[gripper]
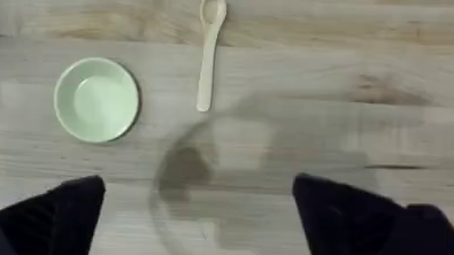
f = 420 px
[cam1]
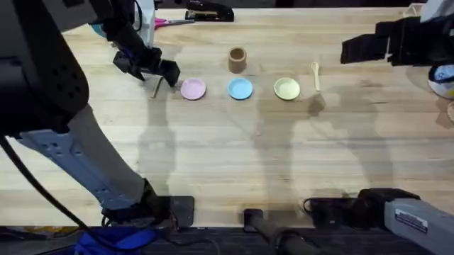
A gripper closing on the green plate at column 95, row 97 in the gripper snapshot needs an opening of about 0.081 metres.
